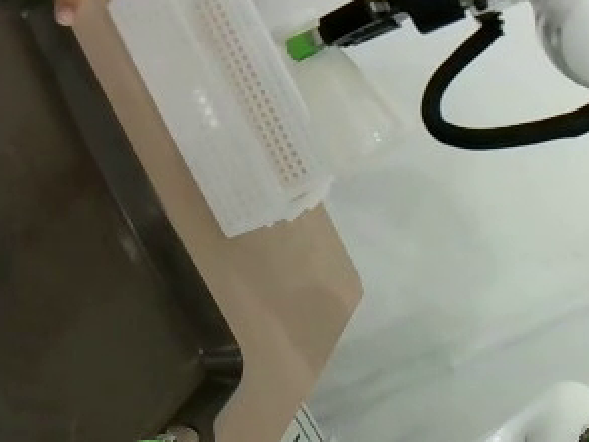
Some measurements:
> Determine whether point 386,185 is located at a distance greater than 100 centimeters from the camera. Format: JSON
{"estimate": true}
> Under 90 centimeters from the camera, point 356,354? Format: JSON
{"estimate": false}
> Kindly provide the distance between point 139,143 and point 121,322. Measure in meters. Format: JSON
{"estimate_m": 0.194}
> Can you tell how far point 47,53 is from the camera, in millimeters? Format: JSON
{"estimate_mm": 564}
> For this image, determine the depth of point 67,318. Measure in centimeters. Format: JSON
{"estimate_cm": 47.7}
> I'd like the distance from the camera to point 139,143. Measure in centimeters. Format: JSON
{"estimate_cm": 65.4}
